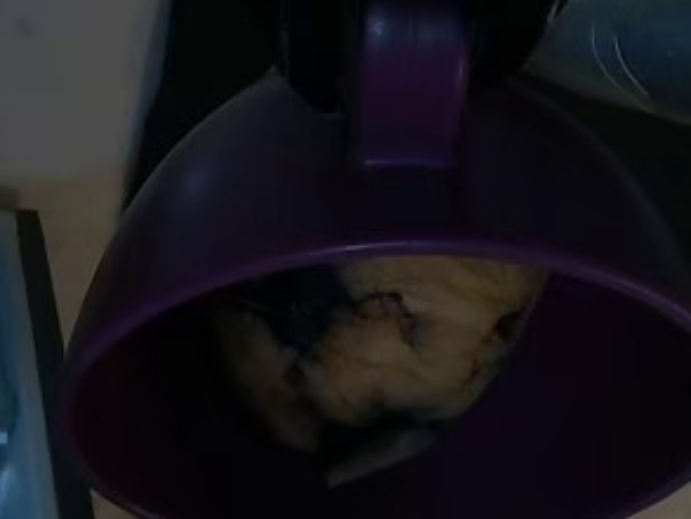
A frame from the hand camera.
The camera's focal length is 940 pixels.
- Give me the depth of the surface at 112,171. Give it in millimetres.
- Depth: 852 mm.
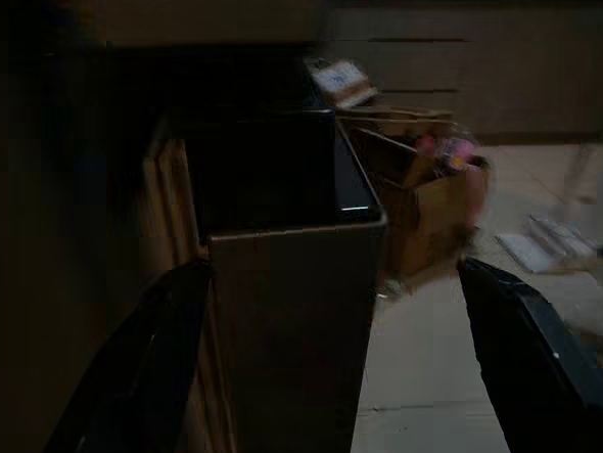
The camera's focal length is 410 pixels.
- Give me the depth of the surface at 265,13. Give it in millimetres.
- Depth: 69 mm.
